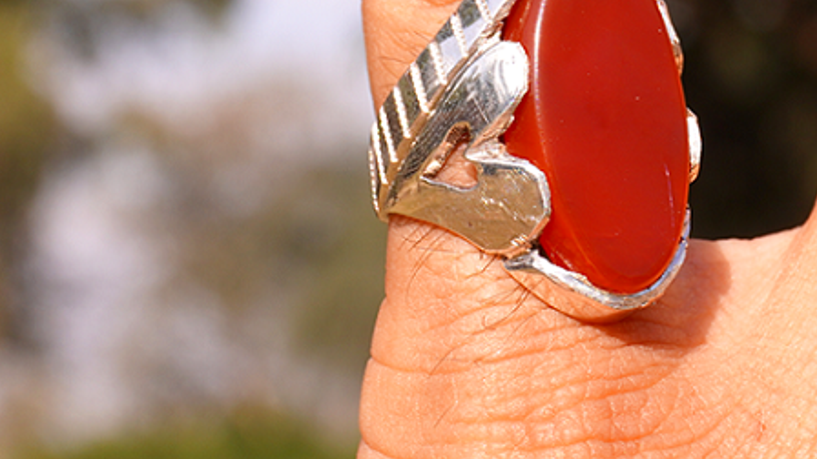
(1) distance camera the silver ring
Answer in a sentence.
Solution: The depth at the silver ring is 13.3 centimetres.
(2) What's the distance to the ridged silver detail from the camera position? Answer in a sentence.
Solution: The distance from the camera to the ridged silver detail is 13.4 centimetres.
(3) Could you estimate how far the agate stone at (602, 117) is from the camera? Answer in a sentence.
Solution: The agate stone at (602, 117) has a depth from the camera of 13.3 centimetres.
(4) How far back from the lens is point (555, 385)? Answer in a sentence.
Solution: Point (555, 385) lies at roughly 13.6 centimetres from the camera.
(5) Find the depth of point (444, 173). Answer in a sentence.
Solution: Point (444, 173) appears at a camera distance of 13.7 centimetres.
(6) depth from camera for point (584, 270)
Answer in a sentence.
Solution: Point (584, 270) lies at roughly 13.3 centimetres from the camera.
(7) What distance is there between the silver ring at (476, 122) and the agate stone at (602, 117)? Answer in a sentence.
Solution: The actual distance between the silver ring at (476, 122) and the agate stone at (602, 117) is close to 0.8 centimetres.
